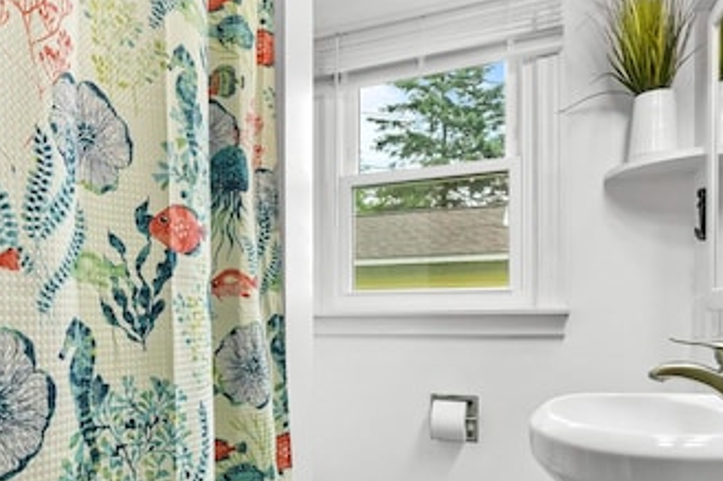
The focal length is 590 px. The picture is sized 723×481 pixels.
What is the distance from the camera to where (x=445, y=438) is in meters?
1.80

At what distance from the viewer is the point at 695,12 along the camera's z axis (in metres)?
1.73

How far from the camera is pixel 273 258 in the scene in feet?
3.07

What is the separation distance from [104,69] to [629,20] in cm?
152

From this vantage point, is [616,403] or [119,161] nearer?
[119,161]

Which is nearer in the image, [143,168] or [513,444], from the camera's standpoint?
[143,168]

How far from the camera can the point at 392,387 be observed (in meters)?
1.94

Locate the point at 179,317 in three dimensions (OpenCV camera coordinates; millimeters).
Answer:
(-200, 85, 620)

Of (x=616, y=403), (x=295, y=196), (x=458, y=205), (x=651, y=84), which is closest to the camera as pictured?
(x=295, y=196)

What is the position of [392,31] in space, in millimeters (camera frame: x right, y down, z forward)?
(85, -671, 2073)

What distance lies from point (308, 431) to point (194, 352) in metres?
0.52

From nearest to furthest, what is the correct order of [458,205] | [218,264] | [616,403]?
[218,264] < [616,403] < [458,205]

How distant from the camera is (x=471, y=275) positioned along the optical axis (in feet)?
6.42

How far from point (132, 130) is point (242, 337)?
0.29 meters

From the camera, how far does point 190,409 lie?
2.01 feet

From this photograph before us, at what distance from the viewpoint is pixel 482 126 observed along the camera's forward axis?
2.00 meters

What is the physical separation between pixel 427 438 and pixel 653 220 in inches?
35.6

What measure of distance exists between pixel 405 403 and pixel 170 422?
140 cm

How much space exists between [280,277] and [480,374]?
3.60ft

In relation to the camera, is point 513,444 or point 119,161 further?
point 513,444

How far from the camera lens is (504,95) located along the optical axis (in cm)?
198

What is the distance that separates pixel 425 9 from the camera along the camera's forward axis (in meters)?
2.03

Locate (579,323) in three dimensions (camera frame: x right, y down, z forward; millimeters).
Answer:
(616, 253, 1784)
